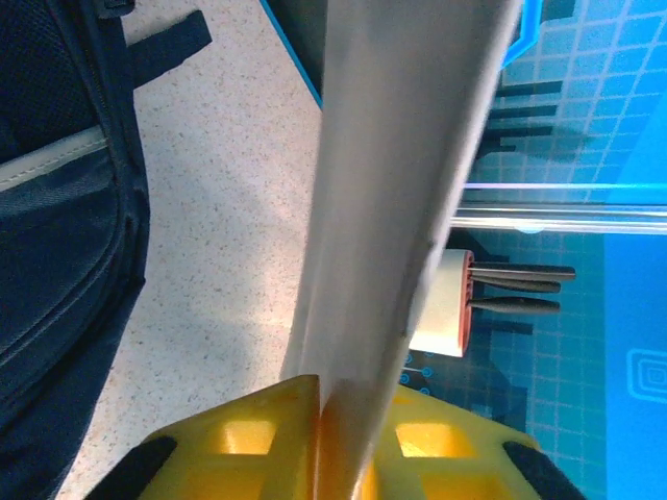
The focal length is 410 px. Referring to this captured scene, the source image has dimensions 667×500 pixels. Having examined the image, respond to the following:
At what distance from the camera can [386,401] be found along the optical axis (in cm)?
6.5

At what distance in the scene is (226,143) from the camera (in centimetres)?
37.3

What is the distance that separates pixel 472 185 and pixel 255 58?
463 millimetres

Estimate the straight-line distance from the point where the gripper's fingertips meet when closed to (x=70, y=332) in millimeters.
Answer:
153

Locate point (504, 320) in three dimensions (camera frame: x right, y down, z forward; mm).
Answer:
(305, 126, 719)

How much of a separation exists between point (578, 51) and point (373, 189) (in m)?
0.485

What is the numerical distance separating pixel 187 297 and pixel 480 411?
56.5cm

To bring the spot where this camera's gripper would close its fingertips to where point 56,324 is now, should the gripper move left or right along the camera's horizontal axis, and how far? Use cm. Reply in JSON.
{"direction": "left", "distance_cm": 12.4}

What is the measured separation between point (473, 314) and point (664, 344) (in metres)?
0.287

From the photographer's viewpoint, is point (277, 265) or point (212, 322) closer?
point (212, 322)

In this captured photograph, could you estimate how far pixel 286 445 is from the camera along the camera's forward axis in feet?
0.205

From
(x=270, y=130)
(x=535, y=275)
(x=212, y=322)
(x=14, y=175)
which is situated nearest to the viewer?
(x=14, y=175)

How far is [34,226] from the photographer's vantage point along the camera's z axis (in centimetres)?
16.2

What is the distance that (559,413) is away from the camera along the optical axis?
649mm

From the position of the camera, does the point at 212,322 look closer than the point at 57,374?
No

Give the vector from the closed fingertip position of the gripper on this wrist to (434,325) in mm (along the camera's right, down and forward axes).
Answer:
(119, 57, 391)

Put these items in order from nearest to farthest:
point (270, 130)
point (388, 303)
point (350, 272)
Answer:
1. point (388, 303)
2. point (350, 272)
3. point (270, 130)

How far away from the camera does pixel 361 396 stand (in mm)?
69

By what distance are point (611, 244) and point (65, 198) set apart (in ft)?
2.613

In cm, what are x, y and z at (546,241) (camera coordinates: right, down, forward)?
(38.9, -1.5, 73.6)

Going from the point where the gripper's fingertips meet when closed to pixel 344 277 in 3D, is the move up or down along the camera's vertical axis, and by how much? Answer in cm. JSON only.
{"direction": "up", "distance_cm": 2.8}

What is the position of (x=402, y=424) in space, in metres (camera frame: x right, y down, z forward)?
(0.012, 0.030, 0.069)

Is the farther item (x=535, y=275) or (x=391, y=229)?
(x=535, y=275)

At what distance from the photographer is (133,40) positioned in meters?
0.273

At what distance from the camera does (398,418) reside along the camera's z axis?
70mm

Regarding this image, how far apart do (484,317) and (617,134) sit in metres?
0.355

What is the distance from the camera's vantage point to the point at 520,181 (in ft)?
2.243
